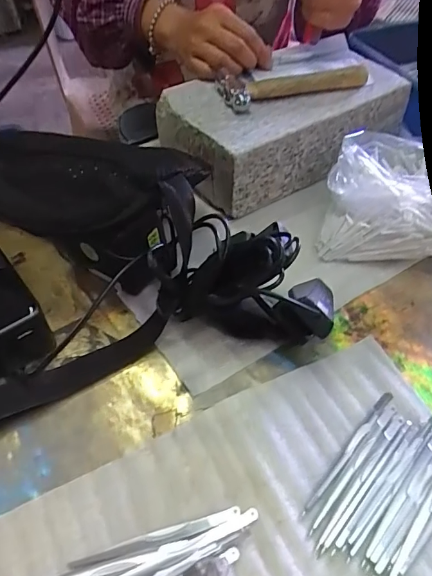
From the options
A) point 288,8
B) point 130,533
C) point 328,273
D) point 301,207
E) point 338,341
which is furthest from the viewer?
point 288,8

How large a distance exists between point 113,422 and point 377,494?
18.1cm

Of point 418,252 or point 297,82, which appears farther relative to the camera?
point 297,82

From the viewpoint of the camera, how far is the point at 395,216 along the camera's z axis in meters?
0.391

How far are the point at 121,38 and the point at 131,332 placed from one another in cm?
42.6

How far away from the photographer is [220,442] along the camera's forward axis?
0.302m

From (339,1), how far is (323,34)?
0.118ft

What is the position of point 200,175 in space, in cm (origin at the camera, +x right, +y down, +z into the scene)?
(-1.3, -9.5, 37.8)

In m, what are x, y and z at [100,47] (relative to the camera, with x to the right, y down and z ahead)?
(-0.152, -0.318, 0.591)

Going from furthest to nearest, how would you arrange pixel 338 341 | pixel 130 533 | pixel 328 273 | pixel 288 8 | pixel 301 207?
pixel 288 8
pixel 301 207
pixel 328 273
pixel 338 341
pixel 130 533

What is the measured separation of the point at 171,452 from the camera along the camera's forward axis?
302 mm

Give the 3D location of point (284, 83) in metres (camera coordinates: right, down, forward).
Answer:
(0.069, -0.204, 0.448)

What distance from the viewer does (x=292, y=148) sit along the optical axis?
436 mm

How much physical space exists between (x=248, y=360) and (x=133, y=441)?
0.104m

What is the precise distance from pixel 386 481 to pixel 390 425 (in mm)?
40

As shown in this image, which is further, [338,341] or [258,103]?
[258,103]

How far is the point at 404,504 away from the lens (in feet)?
0.912

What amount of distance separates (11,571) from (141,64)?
63.4 cm

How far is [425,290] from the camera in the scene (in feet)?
1.320

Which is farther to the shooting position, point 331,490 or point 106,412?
point 106,412

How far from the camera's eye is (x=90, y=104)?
960 mm

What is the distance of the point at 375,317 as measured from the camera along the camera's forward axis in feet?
1.252

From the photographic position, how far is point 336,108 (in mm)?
449
